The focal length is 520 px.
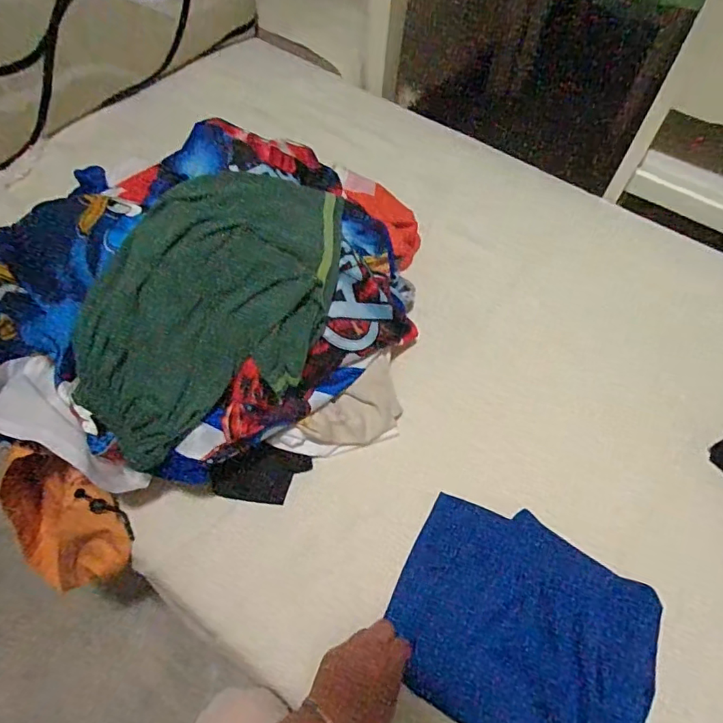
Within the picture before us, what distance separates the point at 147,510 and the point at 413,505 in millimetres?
318

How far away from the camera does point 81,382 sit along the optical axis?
530 millimetres

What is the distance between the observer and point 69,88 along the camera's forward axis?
879 mm

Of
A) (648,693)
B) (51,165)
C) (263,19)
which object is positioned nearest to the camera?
(648,693)

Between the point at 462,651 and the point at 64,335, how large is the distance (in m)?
0.521

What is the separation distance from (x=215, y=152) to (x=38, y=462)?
405mm

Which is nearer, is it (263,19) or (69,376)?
(69,376)

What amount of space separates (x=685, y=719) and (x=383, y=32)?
4.082 feet

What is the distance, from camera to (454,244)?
0.858 meters

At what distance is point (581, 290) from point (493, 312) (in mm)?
172

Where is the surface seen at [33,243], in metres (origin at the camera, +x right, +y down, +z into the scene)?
(-0.349, -0.126, 0.549)

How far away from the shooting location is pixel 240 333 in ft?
1.756

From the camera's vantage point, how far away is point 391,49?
1.058m

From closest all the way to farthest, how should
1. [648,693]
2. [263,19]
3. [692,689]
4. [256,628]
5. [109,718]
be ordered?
[648,693] < [256,628] < [692,689] < [109,718] < [263,19]

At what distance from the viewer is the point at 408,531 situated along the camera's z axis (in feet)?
2.091

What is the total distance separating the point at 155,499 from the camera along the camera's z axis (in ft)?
1.974

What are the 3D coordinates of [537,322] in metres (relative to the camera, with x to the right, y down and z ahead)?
(0.268, -0.059, 0.789)

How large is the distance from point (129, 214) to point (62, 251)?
8.0 centimetres

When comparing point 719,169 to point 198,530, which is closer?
point 198,530

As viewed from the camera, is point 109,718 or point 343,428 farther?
point 109,718

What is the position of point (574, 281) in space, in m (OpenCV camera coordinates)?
(0.353, -0.132, 0.854)

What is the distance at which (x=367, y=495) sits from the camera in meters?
0.642

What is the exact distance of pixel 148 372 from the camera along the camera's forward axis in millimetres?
521
